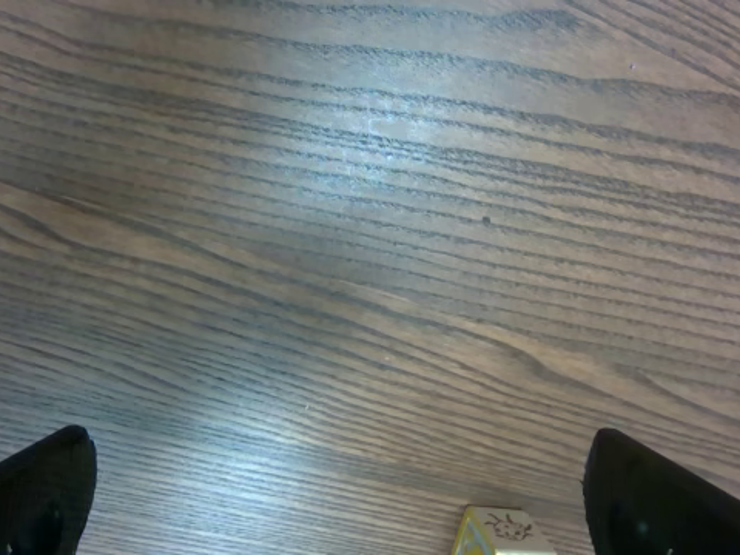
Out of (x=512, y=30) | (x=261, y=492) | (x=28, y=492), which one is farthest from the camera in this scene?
(x=261, y=492)

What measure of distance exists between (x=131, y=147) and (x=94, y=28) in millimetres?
37

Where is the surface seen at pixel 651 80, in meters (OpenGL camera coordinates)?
(0.108, 0.076, -0.201)

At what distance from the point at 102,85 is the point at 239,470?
0.155 meters

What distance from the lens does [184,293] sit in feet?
0.591

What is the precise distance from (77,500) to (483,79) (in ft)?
0.579

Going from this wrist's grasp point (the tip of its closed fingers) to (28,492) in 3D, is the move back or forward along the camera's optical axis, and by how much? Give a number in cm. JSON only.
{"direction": "back", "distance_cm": 2.3}

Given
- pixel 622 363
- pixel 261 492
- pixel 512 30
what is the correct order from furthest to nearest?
pixel 622 363 → pixel 261 492 → pixel 512 30

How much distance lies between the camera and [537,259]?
0.689 ft

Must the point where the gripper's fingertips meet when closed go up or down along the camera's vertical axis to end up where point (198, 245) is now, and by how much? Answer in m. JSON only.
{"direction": "up", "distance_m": 0.045}

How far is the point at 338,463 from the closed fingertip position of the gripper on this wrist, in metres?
0.129

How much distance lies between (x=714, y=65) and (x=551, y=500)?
0.202 meters

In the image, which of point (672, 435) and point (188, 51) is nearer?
point (188, 51)

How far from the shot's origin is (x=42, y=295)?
0.169 meters

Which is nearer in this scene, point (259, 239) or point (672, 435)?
point (259, 239)

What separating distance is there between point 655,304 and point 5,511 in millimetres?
242

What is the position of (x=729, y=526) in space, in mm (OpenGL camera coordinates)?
(45, -31, -65)

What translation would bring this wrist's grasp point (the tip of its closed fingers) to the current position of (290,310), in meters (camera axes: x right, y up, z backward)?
(-0.023, 0.021, -0.097)

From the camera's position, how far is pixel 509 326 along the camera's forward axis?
0.216 meters

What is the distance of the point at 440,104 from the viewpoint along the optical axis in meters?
0.184

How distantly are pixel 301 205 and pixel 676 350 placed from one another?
18.5cm

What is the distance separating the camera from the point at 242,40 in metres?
0.163

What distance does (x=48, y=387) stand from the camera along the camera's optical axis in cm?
17.8

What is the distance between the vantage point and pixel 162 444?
194mm

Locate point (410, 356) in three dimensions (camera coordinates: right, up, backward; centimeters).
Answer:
(1.6, -3.3, -20.9)

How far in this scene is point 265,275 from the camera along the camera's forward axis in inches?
7.30

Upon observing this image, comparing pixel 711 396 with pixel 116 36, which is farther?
pixel 711 396
